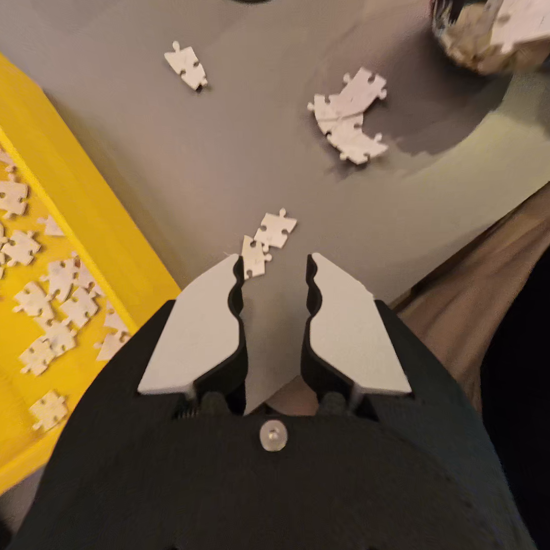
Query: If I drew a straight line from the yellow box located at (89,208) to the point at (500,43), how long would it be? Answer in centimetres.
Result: about 28.1 cm
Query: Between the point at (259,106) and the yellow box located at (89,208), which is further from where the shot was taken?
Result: the point at (259,106)
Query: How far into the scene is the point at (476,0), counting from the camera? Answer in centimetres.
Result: about 14.0 cm
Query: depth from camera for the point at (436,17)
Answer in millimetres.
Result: about 165 mm
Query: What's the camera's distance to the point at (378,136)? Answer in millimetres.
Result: about 195 mm
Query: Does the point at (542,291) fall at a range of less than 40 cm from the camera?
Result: yes
